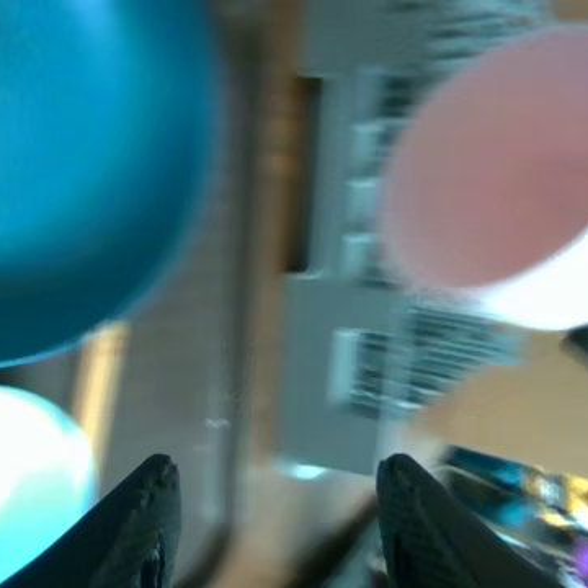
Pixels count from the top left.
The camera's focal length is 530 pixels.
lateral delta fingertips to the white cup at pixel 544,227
Just about 6.8 cm to the right.
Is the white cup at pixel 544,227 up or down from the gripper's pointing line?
The gripper should go up.
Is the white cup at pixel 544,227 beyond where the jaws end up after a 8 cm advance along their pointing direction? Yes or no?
No.
